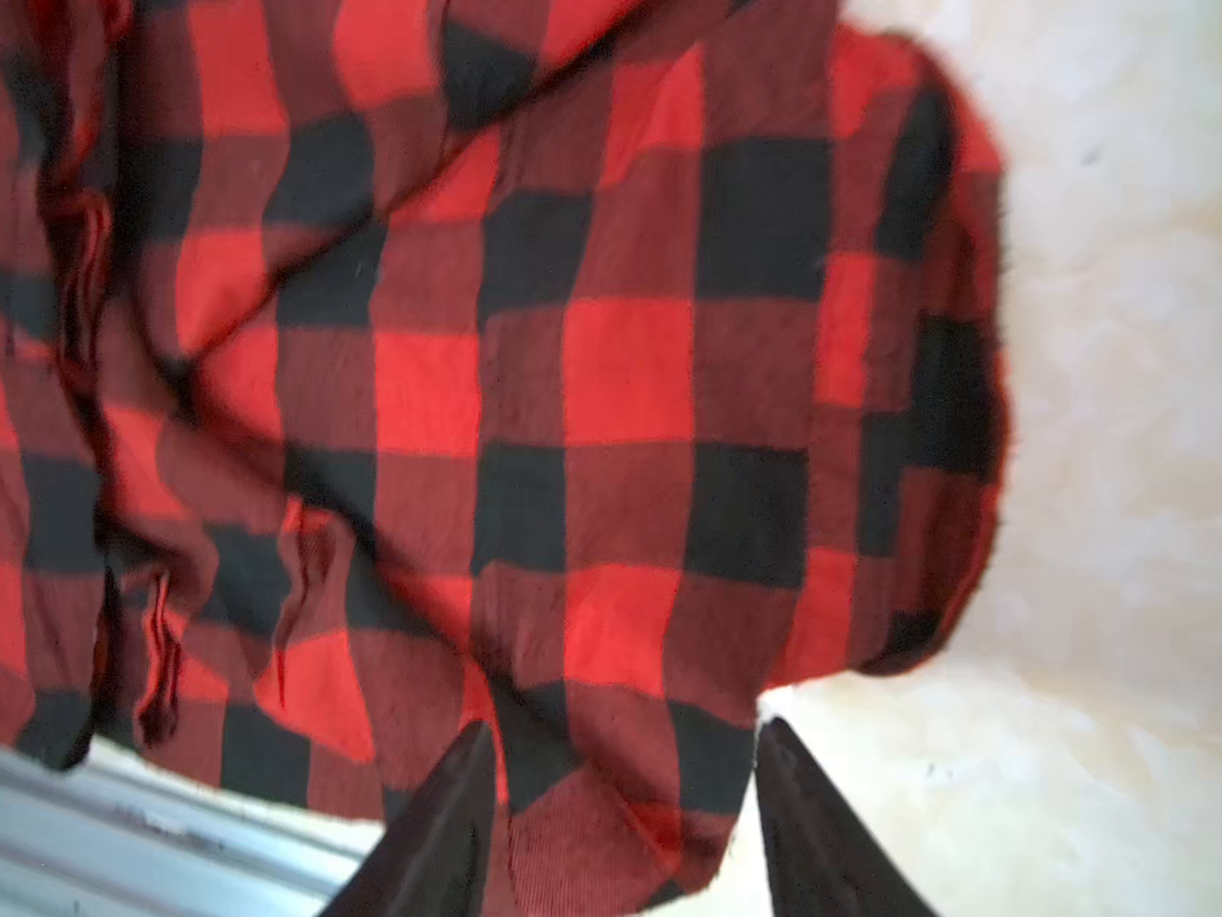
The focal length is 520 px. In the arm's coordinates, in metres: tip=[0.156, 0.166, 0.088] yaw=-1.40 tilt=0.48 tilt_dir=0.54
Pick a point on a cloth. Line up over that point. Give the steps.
Cloth: at (605, 791)
Going straight down, the gripper lands at: (654, 621)
Gap right in the image ≈ -0.016 m
Gap up in the image ≈ -0.052 m
Image right, in the arm's axes = (cos(yaw), sin(yaw)) = (cos(-1.40), sin(-1.40)) = (0.170, -0.985)
Image up, in the arm's axes = (-sin(yaw), cos(yaw)) = (0.985, 0.170)
Move = gap right × image right + gap up × image up = -0.016 × (0.170, -0.985) + (-0.052) × (0.985, 0.170) = (-0.054, 0.007) m
New position = tip + move = (0.156, 0.166) + (-0.054, 0.007) = (0.102, 0.173) m
Length of the move = √((-0.054)² + 0.007²) = 0.054 m
Lined up before moving (within 0.02 m)? 0.054 ≥ 0.02, so no
